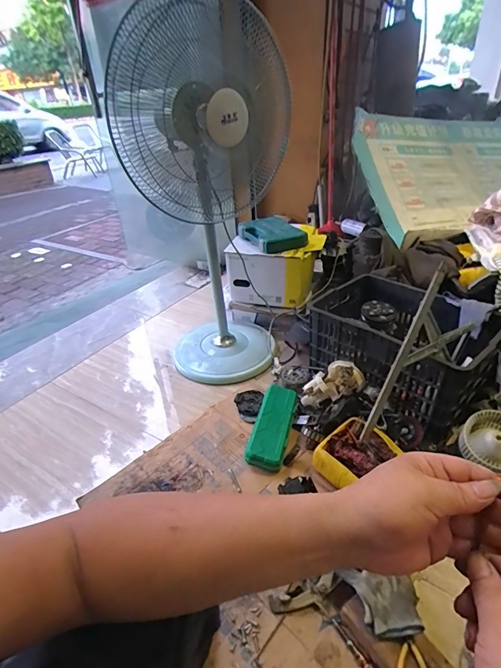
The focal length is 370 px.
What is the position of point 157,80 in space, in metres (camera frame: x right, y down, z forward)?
(-0.193, -0.526, 0.771)

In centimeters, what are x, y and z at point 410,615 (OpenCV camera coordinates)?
(27.5, 48.4, 64.1)

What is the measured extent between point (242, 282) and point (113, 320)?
606 millimetres

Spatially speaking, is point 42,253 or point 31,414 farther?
point 42,253

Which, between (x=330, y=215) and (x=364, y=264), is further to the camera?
(x=330, y=215)

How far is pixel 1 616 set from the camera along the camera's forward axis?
258 millimetres

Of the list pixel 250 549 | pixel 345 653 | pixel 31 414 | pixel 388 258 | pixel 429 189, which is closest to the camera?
pixel 250 549

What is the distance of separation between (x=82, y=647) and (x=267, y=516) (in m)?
0.21

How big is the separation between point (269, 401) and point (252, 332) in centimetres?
42.0

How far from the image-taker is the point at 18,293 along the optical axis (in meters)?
2.08

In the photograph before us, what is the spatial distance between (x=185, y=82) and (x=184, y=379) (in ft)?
2.91

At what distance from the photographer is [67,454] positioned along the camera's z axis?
1067mm

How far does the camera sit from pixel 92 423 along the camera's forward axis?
3.777 feet

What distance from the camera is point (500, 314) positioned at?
1.07 meters

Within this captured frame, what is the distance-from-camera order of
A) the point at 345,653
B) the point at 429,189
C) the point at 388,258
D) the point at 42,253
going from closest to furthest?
the point at 345,653 → the point at 388,258 → the point at 429,189 → the point at 42,253

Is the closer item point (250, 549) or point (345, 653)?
point (250, 549)

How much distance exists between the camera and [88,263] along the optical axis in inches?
97.07

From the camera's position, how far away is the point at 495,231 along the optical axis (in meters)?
1.33

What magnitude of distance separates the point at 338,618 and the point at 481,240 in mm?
1315

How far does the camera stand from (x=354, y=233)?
1.73m

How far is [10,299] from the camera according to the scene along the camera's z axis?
2019 mm

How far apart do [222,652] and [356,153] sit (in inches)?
68.71

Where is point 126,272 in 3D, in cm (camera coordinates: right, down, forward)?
(-78.7, -39.1, 235.6)
